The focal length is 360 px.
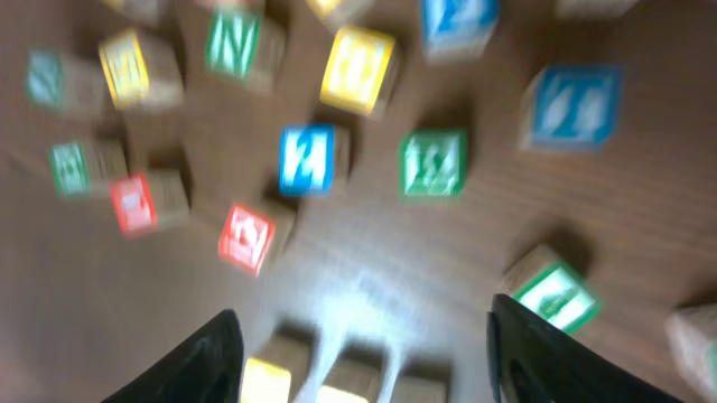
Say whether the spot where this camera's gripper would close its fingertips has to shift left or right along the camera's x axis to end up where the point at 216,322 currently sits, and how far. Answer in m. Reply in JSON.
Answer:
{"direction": "left", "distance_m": 0.032}

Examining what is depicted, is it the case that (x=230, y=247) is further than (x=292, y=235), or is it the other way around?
(x=292, y=235)

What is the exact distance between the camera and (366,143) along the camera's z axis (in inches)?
8.34

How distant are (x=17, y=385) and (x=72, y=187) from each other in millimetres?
224

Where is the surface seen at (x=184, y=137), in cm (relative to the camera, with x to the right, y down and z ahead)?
(-11.5, -4.2, 24.4)

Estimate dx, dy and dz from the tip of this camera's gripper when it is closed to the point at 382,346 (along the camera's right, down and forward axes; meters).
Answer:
(0.017, 0.056, 0.130)

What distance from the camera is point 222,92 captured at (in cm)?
23.3

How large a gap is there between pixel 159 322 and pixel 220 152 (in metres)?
0.140

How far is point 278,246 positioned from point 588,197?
6.82 inches

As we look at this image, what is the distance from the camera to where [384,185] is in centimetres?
21.2

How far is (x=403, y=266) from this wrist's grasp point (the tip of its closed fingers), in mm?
124

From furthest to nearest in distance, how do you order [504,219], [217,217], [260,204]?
[217,217] > [260,204] > [504,219]

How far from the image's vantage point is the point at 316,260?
0.230 m

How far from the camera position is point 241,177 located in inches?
9.31

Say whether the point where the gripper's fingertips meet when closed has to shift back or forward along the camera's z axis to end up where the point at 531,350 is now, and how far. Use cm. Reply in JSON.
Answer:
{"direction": "back", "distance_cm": 2.2}

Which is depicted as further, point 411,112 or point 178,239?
point 178,239

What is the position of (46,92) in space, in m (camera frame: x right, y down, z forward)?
(-0.199, -0.069, 0.232)

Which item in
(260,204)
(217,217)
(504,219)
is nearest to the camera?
(504,219)

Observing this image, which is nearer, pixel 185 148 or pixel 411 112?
pixel 411 112

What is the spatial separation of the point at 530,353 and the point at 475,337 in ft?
0.487

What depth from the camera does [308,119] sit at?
219mm

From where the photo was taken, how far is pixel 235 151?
235 millimetres

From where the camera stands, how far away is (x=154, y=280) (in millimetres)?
266

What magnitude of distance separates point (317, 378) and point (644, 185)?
219 mm

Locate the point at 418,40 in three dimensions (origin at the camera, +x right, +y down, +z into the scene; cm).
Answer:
(3.5, -8.7, 19.7)

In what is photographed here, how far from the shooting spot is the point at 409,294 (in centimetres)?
21.6

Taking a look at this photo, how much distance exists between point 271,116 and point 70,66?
0.135 meters
